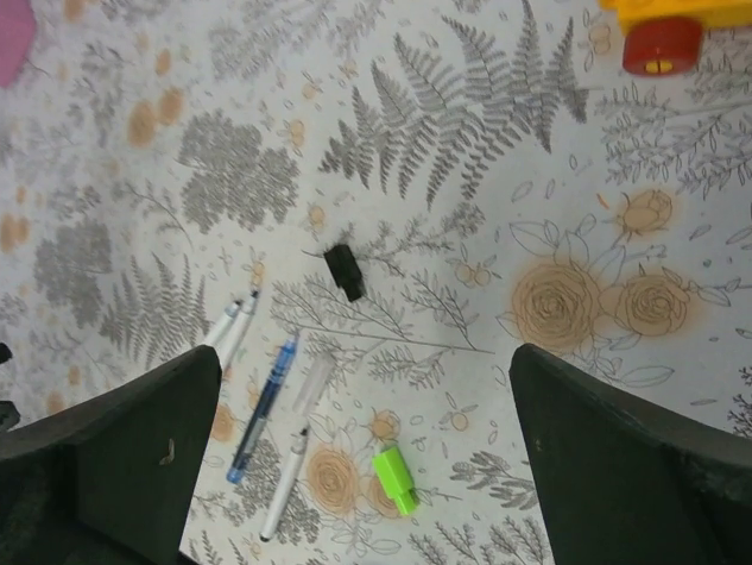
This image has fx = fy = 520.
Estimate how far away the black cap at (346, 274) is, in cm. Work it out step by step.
True span ≈ 3.4 cm
Edges: (334, 246), (358, 299)
Apparent span = √((358 − 334)² + (299 − 246)²) = 58 px
Depth = focal length × true span / apparent span = 520 × 3.4 / 58 = 30.5 cm
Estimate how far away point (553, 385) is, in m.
0.116
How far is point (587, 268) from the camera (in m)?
0.232
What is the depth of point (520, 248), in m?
0.250
